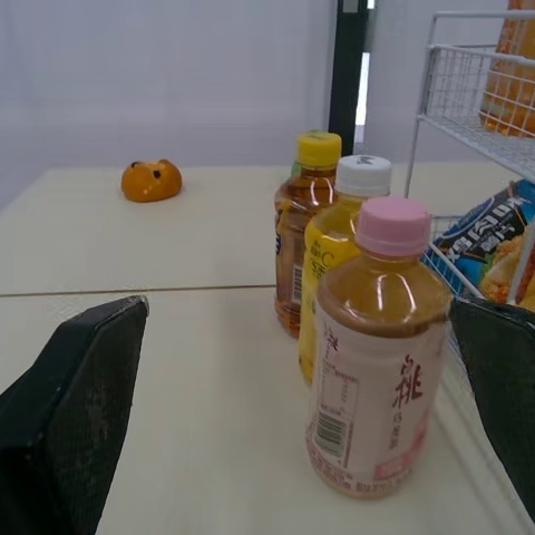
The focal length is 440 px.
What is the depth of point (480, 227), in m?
0.340
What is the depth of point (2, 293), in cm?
41.0
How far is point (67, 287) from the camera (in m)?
0.418
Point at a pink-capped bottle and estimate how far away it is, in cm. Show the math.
Location: (377, 354)
Edge pixels: (317, 339), (441, 356)
Size in the image = √((441 - 317)² + (356 - 339)²) = 125 px
True size ≈ 5.8 cm
Distance from the camera = focal length · true size / size in the image = 440 · 5.8 / 125 = 20.4 cm
